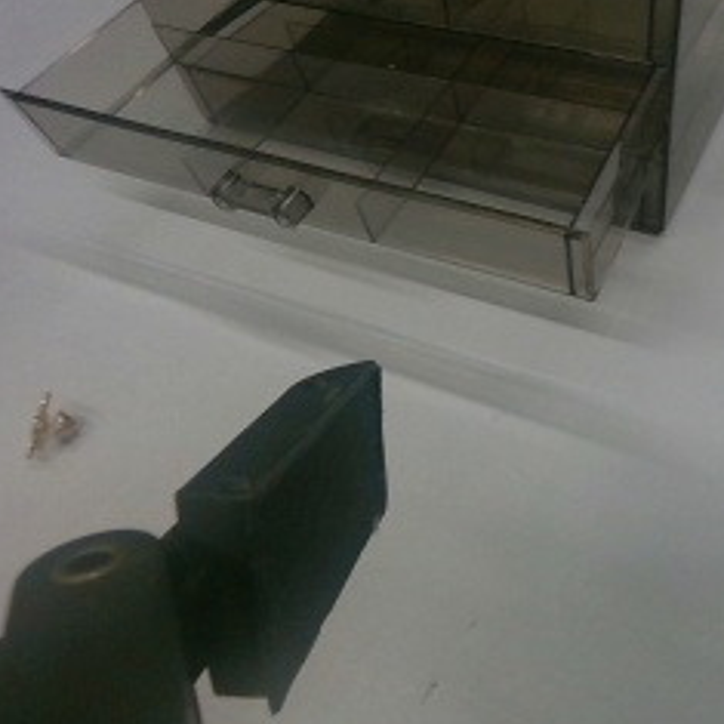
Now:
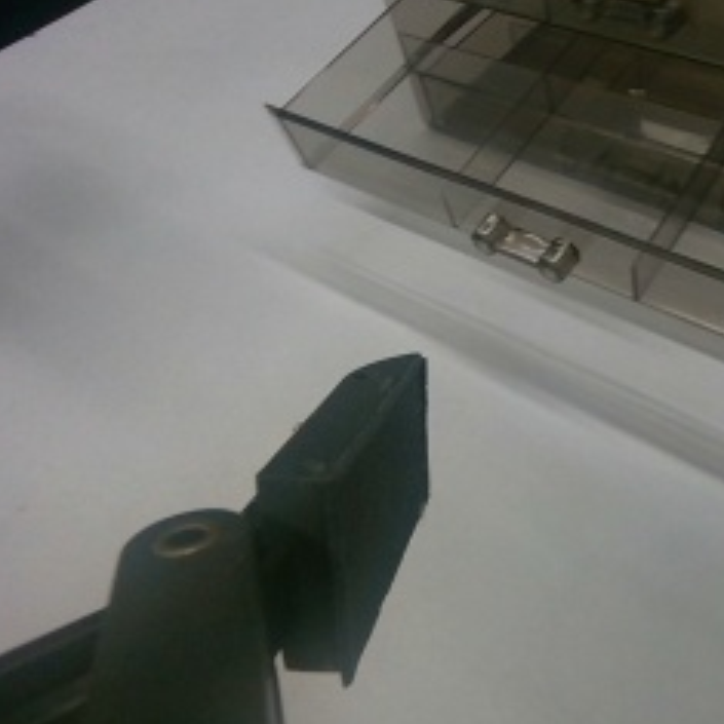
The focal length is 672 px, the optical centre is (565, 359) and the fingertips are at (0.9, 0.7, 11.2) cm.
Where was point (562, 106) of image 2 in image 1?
[319, 84]
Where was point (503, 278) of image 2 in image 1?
[273, 248]
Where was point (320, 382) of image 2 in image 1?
[87, 362]
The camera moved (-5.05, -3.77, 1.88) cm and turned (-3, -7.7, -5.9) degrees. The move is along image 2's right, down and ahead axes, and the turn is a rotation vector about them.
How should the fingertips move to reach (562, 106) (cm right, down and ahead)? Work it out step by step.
Match in image 1: (319, 84)
Lens distortion: small
Corrected for the turn = (319, 84) rotated by (3, 7.7, 5.9) degrees = (443, 34)
Shift in x = 443 - 562 = -119 px
Pixels from centre = 443 - 565 = -122 px
Depth = (focal length * move right - pixels from centre * move ahead) / shift = (672 * (-5.05) - (-122) * 1.88) / (-119) = (-3393.6 - (-229.36)) / (-119) = -3164.24 / (-119) = 26.6 cm
Right of the camera = (x - centre x) * depth / focal length = (562 - 565) * 26.6 / 672 = -0.1 cm
Down from the camera = (y - centre y) * depth / focal length = (106 - 359) * 26.6 / 672 = -10.0 cm
From the fingertips = (right, down, depth) - fingertips = (-0.1, -10.0, 26.6) - (0.9, 0.7, 11.2) = (-1.0, -10.7, 15.4) cm
Between the fingers? no
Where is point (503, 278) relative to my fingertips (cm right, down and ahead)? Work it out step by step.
Match in image 1: (273, 248)
Lens distortion: small
Corrected for the turn = (273, 248) rotated by (3, 7.7, 5.9) degrees = (386, 194)
Shift in x = 386 - 503 = -117 px
Pixels from centre = 386 - 565 = -179 px
Depth = (focal length * move right - pixels from centre * move ahead) / shift = (672 * (-5.05) - (-179) * 1.88) / (-117) = (-3393.6 - (-336.52)) / (-117) = -3057.08 / (-117) = 26.1 cm
Right of the camera = (x - centre x) * depth / focal length = (503 - 565) * 26.1 / 672 = -2.4 cm
Down from the camera = (y - centre y) * depth / focal length = (278 - 359) * 26.1 / 672 = -3.1 cm
From the fingertips = (right, down, depth) - fingertips = (-2.4, -3.1, 26.1) - (0.9, 0.7, 11.2) = (-3.3, -3.8, 14.9) cm
Between the fingers? no
